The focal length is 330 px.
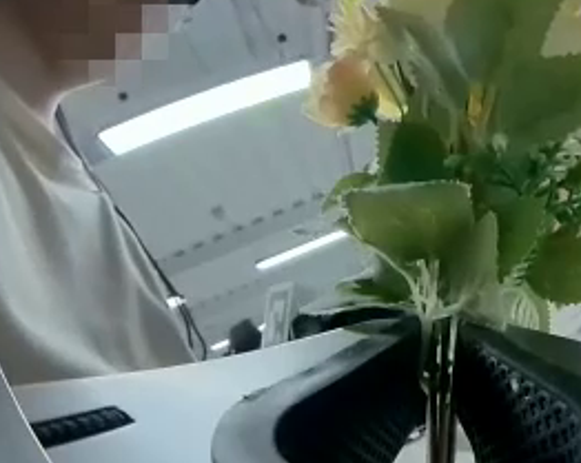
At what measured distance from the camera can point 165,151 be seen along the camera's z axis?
2.732m

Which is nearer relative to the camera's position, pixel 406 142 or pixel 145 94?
pixel 406 142

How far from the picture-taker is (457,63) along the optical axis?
8.6cm

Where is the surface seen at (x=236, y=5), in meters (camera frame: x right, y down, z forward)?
(-0.389, -1.204, 1.709)

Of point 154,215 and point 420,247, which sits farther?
point 154,215

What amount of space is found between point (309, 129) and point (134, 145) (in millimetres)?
1415

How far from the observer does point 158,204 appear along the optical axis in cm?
332.3

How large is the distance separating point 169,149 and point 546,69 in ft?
9.523

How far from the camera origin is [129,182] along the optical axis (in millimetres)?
2950

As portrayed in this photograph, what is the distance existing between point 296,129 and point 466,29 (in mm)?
2855

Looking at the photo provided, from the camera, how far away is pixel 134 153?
105.35 inches

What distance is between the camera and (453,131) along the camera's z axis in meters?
0.093

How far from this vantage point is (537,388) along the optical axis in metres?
0.061

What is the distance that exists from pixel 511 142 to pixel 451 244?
0.038 m

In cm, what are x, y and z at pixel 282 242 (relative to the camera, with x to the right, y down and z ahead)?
(-9.3, 13.0, 417.4)

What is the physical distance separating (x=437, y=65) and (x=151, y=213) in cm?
359.5

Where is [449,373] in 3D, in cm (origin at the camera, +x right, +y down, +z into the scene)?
(4.6, 4.7, 9.8)

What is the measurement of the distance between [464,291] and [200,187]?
10.820 ft

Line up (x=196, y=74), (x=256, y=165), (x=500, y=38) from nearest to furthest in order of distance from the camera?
(x=500, y=38)
(x=196, y=74)
(x=256, y=165)

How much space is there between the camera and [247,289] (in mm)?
4690

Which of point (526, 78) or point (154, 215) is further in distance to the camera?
point (154, 215)

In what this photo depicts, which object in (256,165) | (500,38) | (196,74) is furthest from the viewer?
(256,165)

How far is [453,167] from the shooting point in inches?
3.62
